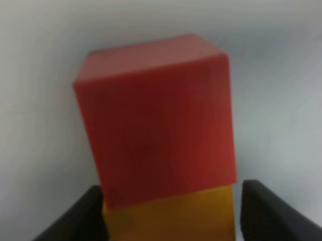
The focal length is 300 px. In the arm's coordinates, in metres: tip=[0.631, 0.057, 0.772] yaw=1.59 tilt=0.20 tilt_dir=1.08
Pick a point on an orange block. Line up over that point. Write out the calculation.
Orange block: at (168, 213)
Where the gripper would land: (171, 200)
Offset right in the image ≈ -0.004 m
Offset up in the image ≈ 0.006 m, ignoring height (the point only appears below the landing spot because of the viewpoint)
Image right, in the arm's axes = (cos(yaw), sin(yaw)) = (cos(1.59), sin(1.59)) = (-0.019, 1.000)
Image up, in the arm's axes = (-sin(yaw), cos(yaw)) = (-1.000, -0.019)
Move = offset right * image right + offset up * image up = -0.004 * (-0.019, 1.000) + 0.006 * (-1.000, -0.019) = (-0.006, -0.004) m
Target = tip + move = (0.631, 0.057) + (-0.006, -0.004) = (0.625, 0.053) m
Distance to move = sqrt((-0.006)^2 + (-0.004)^2) = 0.007 m
Lined up before moving (within 0.02 m)? 0.007 < 0.02, so yes
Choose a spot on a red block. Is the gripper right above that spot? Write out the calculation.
Red block: at (156, 121)
Where the gripper would land: (171, 200)
Offset right in the image ≈ -0.007 m
Offset up in the image ≈ 0.043 m
Image right, in the arm's axes = (cos(yaw), sin(yaw)) = (cos(1.59), sin(1.59)) = (-0.019, 1.000)
Image up, in the arm's axes = (-sin(yaw), cos(yaw)) = (-1.000, -0.019)
Move = offset right * image right + offset up * image up = -0.007 * (-0.019, 1.000) + 0.043 * (-1.000, -0.019) = (-0.043, -0.008) m
Target = tip + move = (0.631, 0.057) + (-0.043, -0.008) = (0.588, 0.049) m
Distance to move = sqrt((-0.043)^2 + (-0.008)^2) = 0.044 m
Lined up (within 0.02 m)? 0.044 >= 0.02, so no
